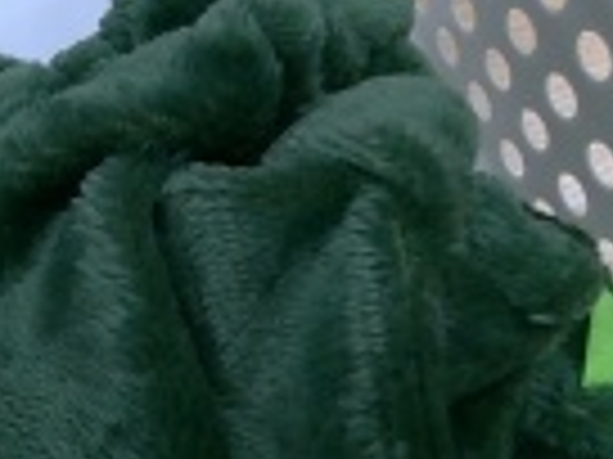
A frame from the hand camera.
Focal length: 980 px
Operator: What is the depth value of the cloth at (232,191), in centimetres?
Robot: approximately 11.3 cm
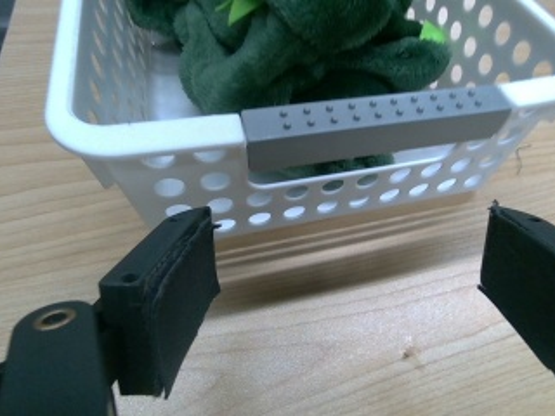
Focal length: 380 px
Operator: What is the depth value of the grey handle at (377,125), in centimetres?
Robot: approximately 10.0 cm
